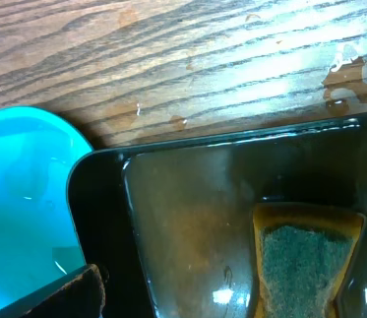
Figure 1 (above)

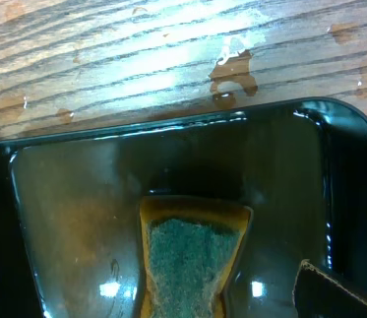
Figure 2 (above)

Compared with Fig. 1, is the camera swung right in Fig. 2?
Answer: yes
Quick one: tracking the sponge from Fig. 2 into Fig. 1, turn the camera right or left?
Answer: right
